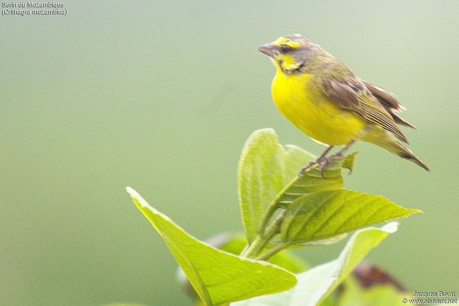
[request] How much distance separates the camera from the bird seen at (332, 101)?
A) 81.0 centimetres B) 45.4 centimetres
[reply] B) 45.4 centimetres
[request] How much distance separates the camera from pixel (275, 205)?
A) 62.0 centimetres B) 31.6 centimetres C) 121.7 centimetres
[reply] B) 31.6 centimetres
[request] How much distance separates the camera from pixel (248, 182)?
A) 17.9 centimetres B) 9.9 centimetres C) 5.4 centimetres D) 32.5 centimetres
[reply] D) 32.5 centimetres
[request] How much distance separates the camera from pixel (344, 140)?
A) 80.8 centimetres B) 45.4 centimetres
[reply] B) 45.4 centimetres
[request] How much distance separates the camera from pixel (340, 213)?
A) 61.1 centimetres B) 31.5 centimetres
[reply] B) 31.5 centimetres
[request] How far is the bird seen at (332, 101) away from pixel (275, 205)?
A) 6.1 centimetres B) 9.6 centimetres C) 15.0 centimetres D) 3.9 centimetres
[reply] C) 15.0 centimetres
